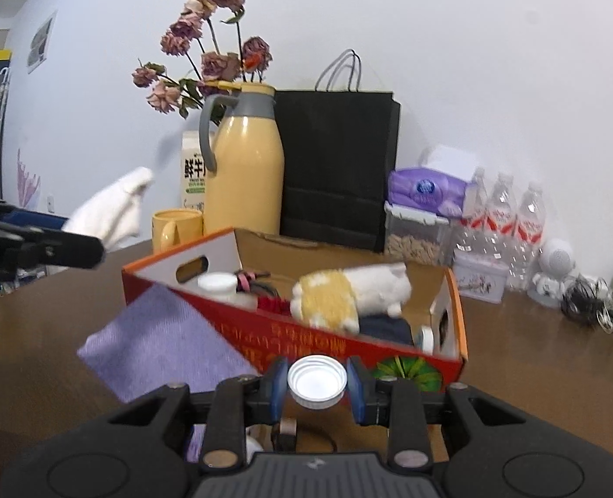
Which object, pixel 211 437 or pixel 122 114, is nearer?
pixel 211 437

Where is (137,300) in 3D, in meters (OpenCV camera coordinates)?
(-0.142, 0.040, 0.244)

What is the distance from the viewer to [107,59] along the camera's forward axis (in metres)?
0.93

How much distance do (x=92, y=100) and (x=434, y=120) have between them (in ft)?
4.06

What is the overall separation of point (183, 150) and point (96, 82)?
84.2 cm

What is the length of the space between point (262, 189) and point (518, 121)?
51.7 centimetres

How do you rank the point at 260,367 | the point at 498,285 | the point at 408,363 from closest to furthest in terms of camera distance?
the point at 408,363
the point at 260,367
the point at 498,285

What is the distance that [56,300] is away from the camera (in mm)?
359

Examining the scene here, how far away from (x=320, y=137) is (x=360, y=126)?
0.271ft

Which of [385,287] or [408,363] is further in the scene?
[385,287]

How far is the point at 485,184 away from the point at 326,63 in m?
0.43

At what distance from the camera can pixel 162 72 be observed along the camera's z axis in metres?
0.64

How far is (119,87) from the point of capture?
0.93m

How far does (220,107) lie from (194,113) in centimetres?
21.8

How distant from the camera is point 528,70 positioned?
473mm

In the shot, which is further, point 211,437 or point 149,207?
point 149,207

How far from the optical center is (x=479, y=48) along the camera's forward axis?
1.658 feet

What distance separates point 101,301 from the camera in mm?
373

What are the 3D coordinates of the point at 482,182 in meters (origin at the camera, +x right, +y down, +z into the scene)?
(0.329, -0.135, 0.543)

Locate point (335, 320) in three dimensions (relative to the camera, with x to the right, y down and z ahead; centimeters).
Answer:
(2.4, 5.8, 25.7)

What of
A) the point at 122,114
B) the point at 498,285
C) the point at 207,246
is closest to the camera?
the point at 207,246

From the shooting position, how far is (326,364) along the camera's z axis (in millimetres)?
134

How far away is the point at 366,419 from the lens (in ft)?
0.29
